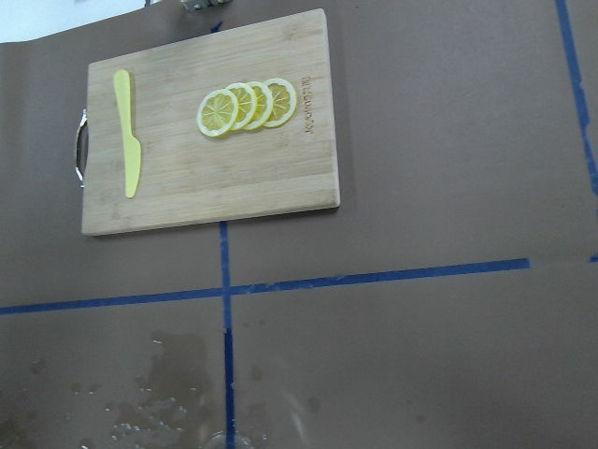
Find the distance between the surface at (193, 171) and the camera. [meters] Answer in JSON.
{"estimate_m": 0.520}
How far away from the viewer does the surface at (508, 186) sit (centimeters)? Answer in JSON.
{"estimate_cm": 44.4}
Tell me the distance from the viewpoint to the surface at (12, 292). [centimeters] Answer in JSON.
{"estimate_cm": 58.0}
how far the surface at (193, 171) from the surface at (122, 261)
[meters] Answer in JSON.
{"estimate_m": 0.148}
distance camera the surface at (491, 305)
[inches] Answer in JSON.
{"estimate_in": 16.9}
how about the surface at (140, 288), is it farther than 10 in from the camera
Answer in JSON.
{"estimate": true}
